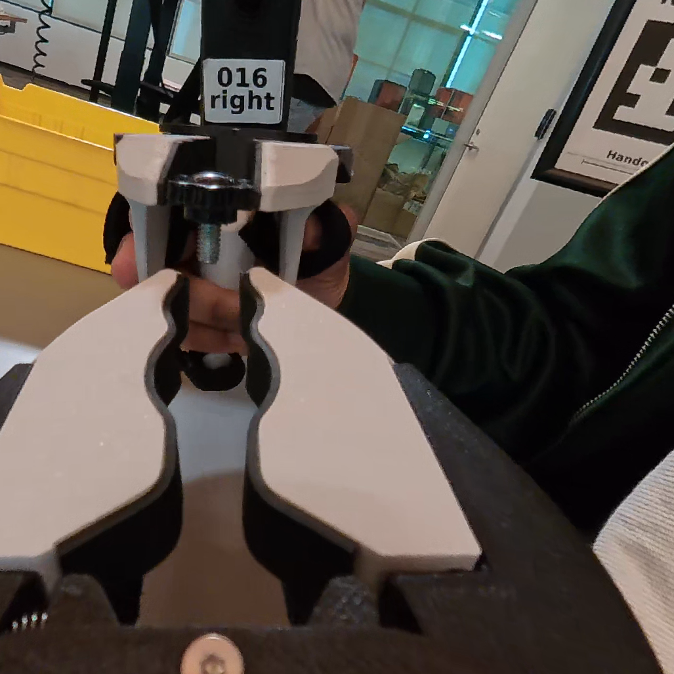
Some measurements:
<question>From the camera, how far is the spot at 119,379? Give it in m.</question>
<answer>Approximately 0.084 metres</answer>
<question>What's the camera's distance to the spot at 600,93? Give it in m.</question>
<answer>Approximately 0.867 metres</answer>
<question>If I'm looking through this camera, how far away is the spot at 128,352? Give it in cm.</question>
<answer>Approximately 9.0 centimetres</answer>
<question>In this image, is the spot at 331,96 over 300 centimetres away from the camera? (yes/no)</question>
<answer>No</answer>
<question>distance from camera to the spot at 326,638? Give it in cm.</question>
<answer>Approximately 5.5 centimetres</answer>
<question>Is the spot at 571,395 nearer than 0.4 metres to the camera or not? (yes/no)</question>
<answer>Yes</answer>
